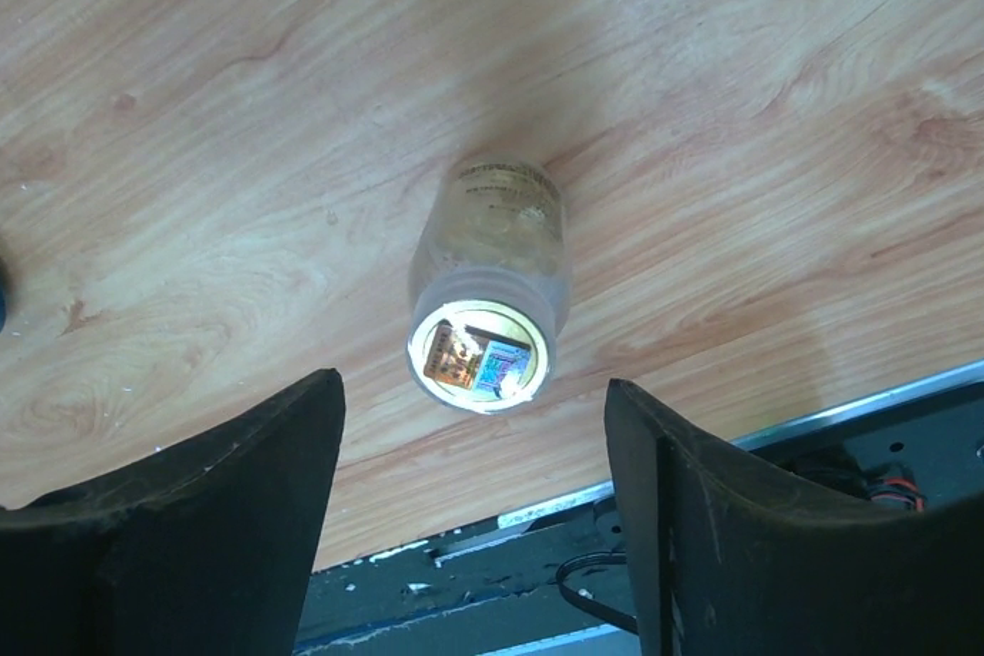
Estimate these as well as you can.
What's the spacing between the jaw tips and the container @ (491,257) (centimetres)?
3.9 centimeters
